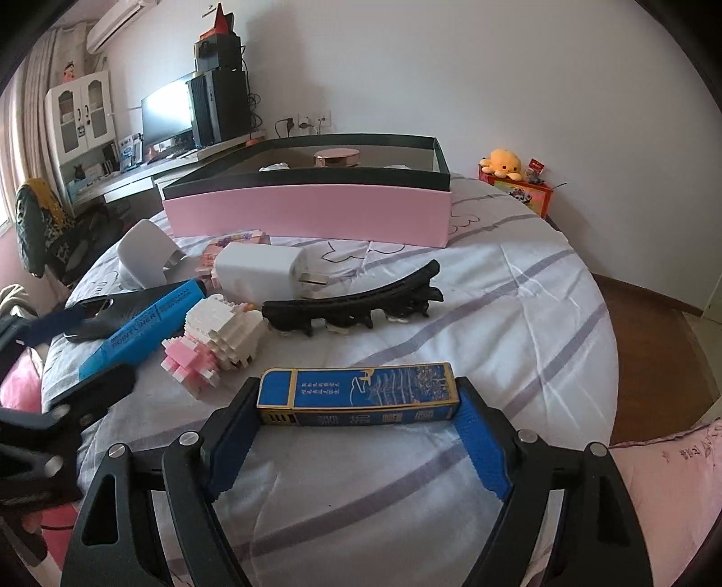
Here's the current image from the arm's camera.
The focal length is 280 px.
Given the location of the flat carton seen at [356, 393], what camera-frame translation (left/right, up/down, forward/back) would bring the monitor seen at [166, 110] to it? Right: 106.8 cm / down: 116.0 cm / back: 89.0 cm
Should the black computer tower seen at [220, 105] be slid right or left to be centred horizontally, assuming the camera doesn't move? Right
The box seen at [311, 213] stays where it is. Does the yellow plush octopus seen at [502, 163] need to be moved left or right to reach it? Left
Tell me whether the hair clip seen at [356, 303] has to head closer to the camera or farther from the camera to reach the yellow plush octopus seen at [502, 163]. Farther
